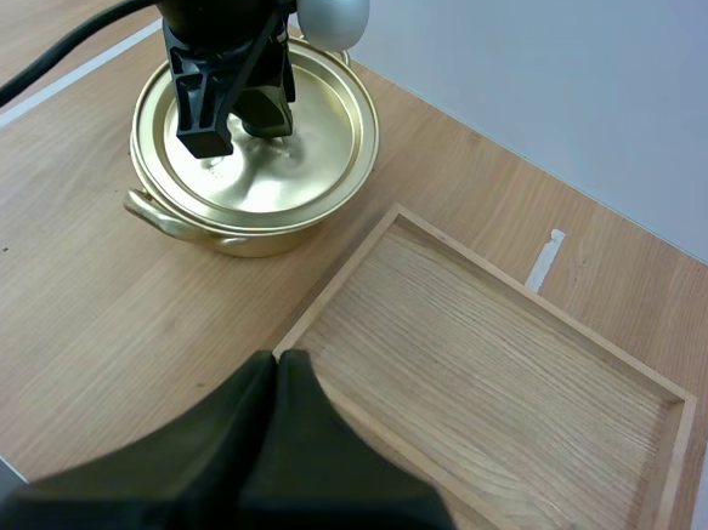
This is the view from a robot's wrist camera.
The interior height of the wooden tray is 1.7 centimeters.
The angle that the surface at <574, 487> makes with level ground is 0 deg.
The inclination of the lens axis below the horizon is 61 deg.
